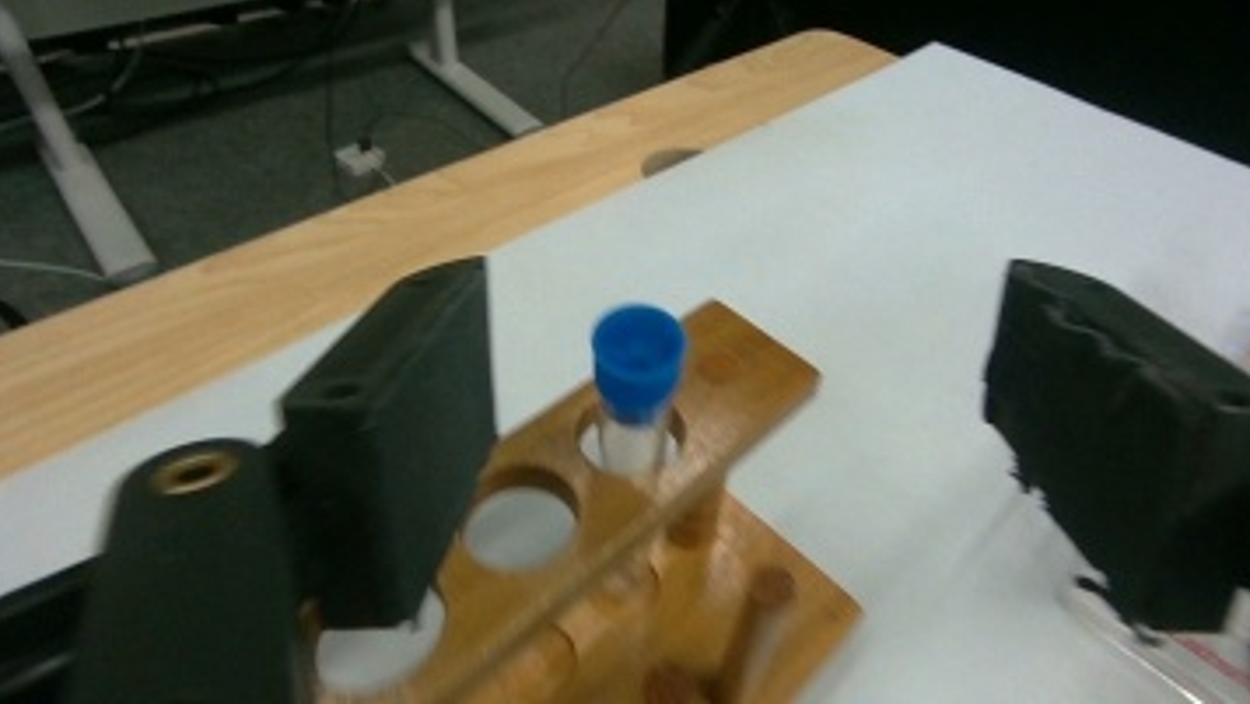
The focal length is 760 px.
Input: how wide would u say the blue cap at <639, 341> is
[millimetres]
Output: Approx. 14 millimetres.
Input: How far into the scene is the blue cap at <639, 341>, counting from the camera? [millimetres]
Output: Approx. 133 millimetres.
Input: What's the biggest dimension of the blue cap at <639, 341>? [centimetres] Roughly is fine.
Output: Approx. 2 centimetres.
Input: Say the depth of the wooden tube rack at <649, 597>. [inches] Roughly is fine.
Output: Approx. 8 inches.
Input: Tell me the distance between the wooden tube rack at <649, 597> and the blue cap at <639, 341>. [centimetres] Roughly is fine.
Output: Approx. 11 centimetres.
